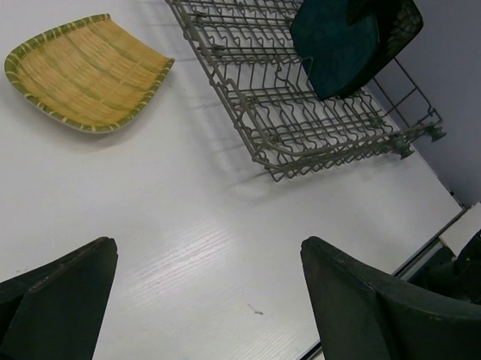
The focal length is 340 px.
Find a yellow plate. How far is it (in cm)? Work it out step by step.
Pixel: (84, 71)
Edge pixels: (37, 36), (141, 108)
Span in the image = sqrt((141 - 37)^2 + (108 - 36)^2) = 126 px
True span ≈ 16.2 cm
Distance = focal length * true span / span in the image = 340 * 16.2 / 126 = 43.7 cm
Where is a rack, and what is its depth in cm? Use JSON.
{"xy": [295, 133], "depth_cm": 58.2}
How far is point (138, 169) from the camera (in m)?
0.441
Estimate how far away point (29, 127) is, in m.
0.410
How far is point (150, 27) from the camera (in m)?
0.574
